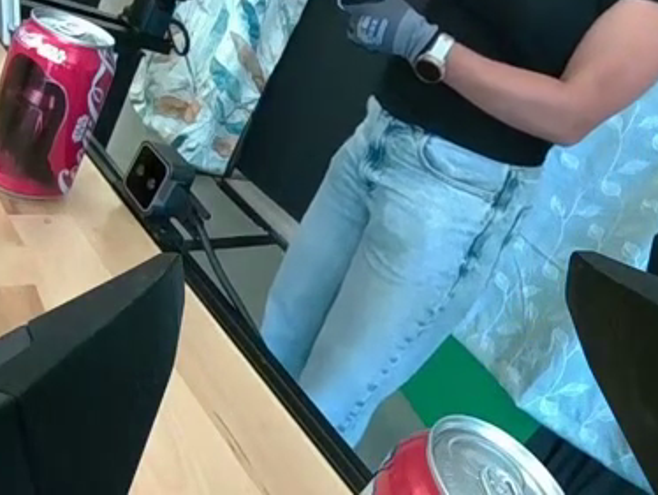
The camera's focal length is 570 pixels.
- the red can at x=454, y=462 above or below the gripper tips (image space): Below
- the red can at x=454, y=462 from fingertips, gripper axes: Right: 3.2 centimeters / down: 9.9 centimeters / forward: 5.2 centimeters
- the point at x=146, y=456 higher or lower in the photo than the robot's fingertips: Lower
